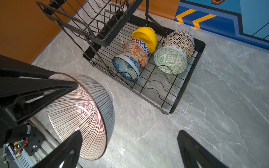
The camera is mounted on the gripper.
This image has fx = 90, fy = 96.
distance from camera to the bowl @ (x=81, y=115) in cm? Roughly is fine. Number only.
17
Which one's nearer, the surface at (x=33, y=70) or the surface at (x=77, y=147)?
surface at (x=77, y=147)
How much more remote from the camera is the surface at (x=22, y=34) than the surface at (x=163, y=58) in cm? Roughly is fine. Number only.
6
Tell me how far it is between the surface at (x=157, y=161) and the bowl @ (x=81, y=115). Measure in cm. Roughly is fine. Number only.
29
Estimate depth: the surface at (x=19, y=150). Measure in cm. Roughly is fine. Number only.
37
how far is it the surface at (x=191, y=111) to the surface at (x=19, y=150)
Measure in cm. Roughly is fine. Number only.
68
